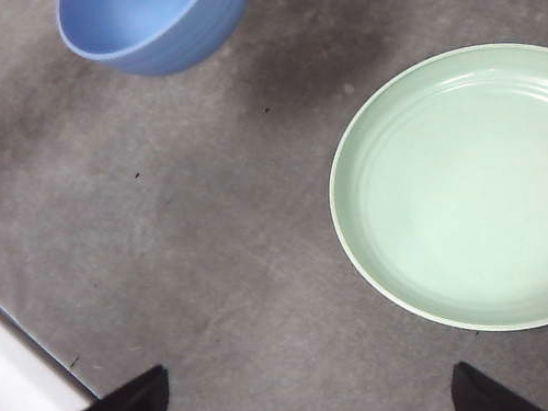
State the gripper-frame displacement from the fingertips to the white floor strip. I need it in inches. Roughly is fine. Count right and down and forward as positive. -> (-9, 6, 8)
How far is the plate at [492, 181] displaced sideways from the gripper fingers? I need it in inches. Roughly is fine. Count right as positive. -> 5
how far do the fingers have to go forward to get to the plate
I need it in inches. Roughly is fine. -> 9
